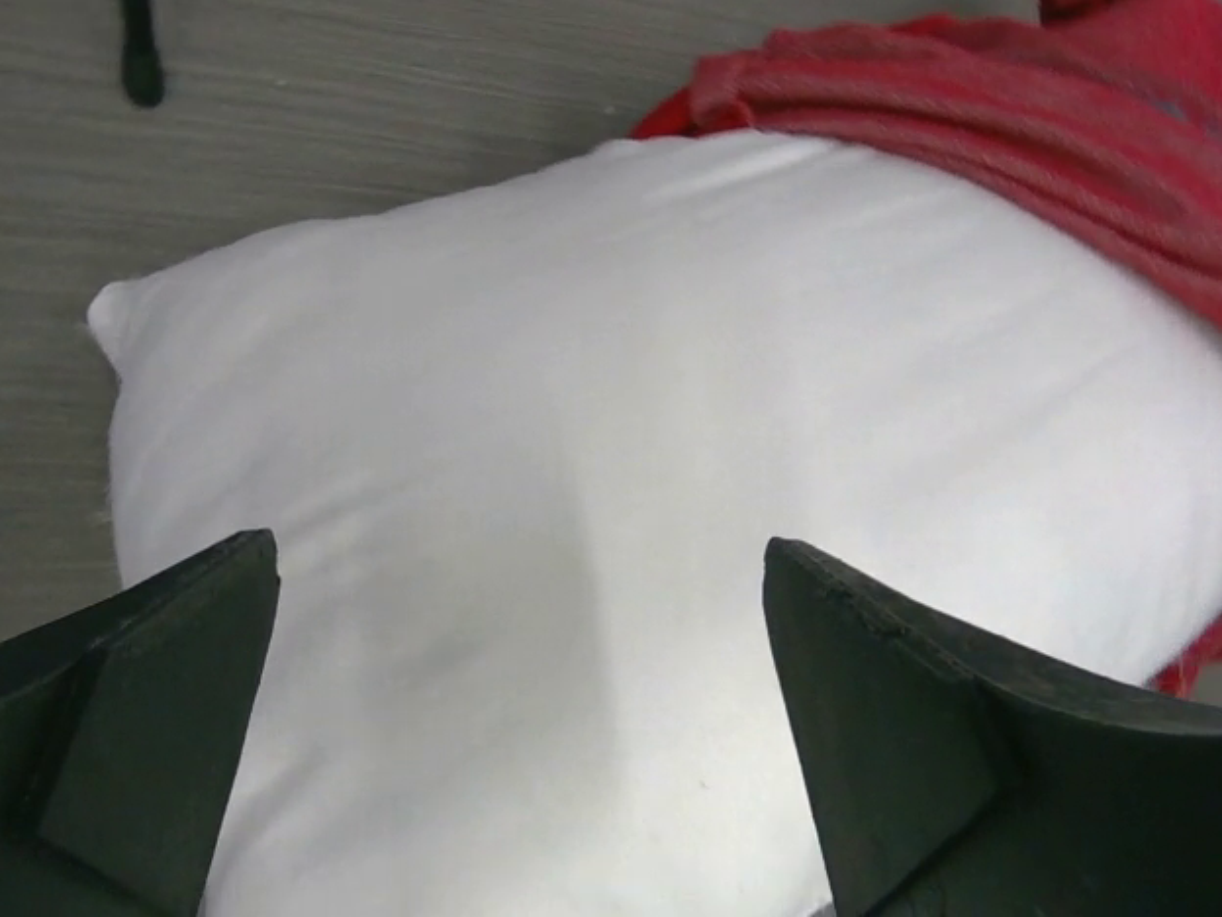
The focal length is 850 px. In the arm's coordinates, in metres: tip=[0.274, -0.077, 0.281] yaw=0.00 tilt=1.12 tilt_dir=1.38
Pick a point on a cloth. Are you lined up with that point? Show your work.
Cloth: at (1123, 112)
Spot straight below the gripper: (411, 579)
Offset right in the picture ≈ 0.268 m
Offset up in the picture ≈ 0.184 m
Picture right, in the arm's axes = (cos(yaw), sin(yaw)) = (cos(0.00), sin(0.00)) = (1.000, 0.000)
Picture up, in the arm's axes = (-sin(yaw), cos(yaw)) = (0.000, 1.000)
Move = offset right · picture right + offset up · picture up = 0.268 · (1.000, 0.000) + 0.184 · (0.000, 1.000) = (0.268, 0.184) m
Target = tip + move = (0.274, -0.077) + (0.268, 0.184) = (0.542, 0.107) m
Length of the move = √(0.268² + 0.184²) = 0.325 m
Lined up (within 0.02 m)? 0.325 ≥ 0.02, so no
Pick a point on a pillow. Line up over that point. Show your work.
Pillow: at (680, 349)
Spot straight below the gripper: (411, 579)
Offset right in the picture ≈ 0.081 m
Offset up in the picture ≈ 0.072 m
Picture right, in the arm's axes = (cos(yaw), sin(yaw)) = (cos(0.00), sin(0.00)) = (1.000, 0.000)
Picture up, in the arm's axes = (-sin(yaw), cos(yaw)) = (0.000, 1.000)
Move = offset right · picture right + offset up · picture up = 0.081 · (1.000, 0.000) + 0.072 · (0.000, 1.000) = (0.081, 0.072) m
Target = tip + move = (0.274, -0.077) + (0.081, 0.072) = (0.355, -0.005) m
Length of the move = √(0.081² + 0.072²) = 0.108 m
Lined up before moving (within 0.02 m)? 0.108 ≥ 0.02, so no
